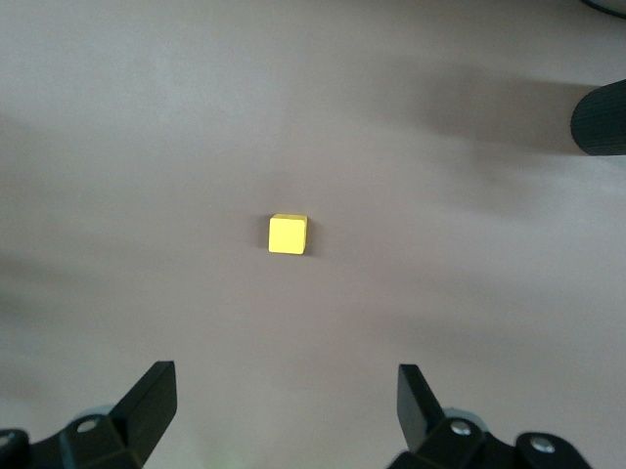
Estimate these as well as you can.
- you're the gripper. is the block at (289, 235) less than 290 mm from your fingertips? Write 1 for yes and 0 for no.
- 0
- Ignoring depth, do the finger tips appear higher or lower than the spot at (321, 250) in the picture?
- lower
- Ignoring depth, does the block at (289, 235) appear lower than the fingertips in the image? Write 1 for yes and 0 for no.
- 0
